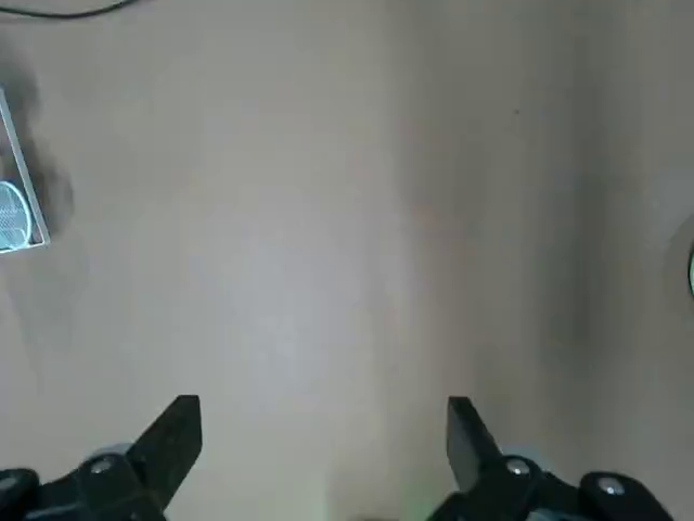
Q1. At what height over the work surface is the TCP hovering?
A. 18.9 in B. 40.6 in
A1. A. 18.9 in

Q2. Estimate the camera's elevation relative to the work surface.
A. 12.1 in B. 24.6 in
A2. B. 24.6 in

